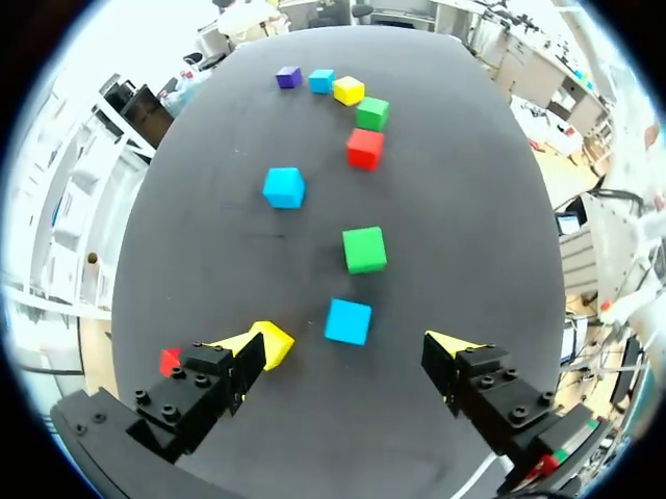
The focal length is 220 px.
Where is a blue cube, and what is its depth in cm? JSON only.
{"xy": [349, 321], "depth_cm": 15.7}
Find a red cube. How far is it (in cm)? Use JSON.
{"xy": [171, 362], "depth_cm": 15.3}
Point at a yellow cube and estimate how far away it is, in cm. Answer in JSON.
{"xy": [272, 343], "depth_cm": 15.9}
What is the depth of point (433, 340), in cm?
9.4
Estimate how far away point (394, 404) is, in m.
0.160
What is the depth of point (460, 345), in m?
0.082
